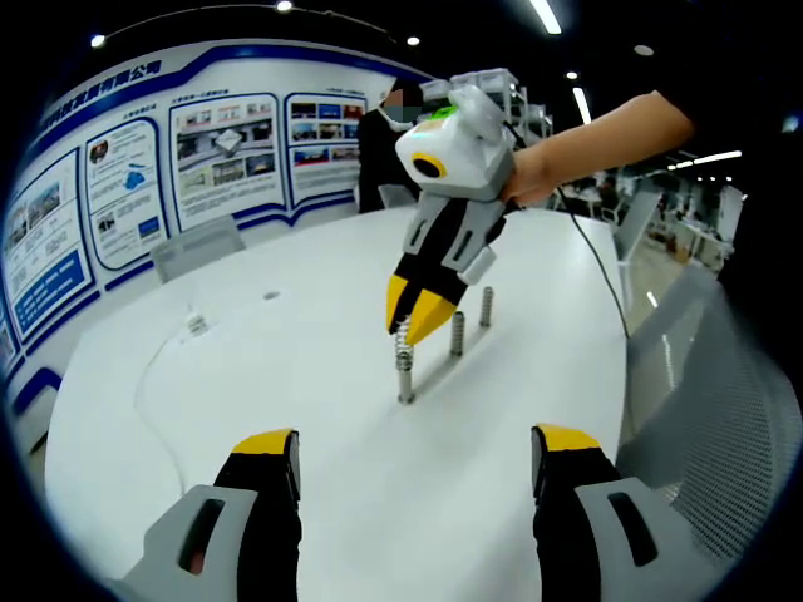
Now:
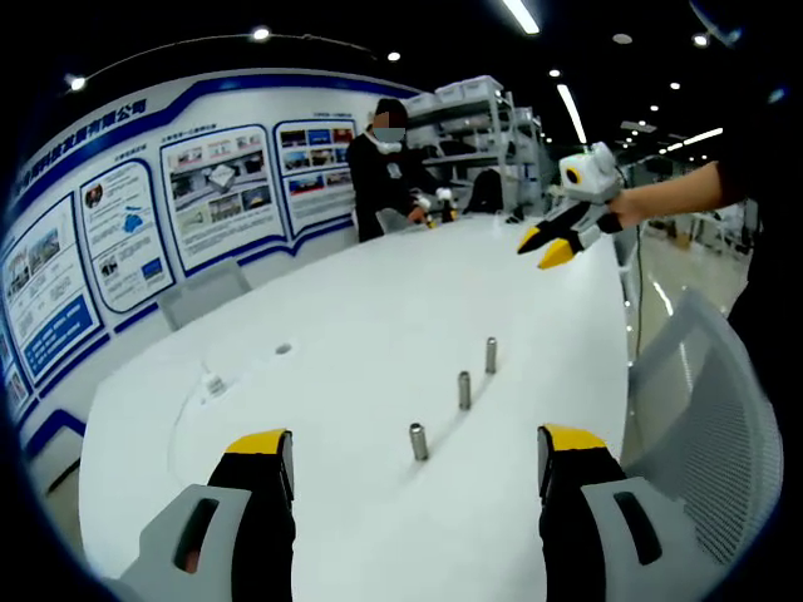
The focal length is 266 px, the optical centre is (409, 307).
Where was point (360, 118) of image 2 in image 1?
[373, 97]
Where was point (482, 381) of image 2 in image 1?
[476, 333]
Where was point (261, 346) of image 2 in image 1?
[249, 294]
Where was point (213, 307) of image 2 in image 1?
[206, 263]
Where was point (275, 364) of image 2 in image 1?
[261, 309]
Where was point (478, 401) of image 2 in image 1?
[470, 352]
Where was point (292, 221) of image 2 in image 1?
[294, 191]
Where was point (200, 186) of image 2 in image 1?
[205, 148]
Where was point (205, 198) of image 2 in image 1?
[209, 161]
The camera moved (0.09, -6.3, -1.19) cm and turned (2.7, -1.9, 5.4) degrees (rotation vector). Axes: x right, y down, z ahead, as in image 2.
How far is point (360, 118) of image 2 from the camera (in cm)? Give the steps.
Same point in image 1: (373, 97)
Lens distortion: too large to triangulate
Depth by eye: about 233.8 cm
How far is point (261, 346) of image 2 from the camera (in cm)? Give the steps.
Same point in image 1: (249, 294)
Lens distortion: too large to triangulate
Depth by eye: about 53.7 cm
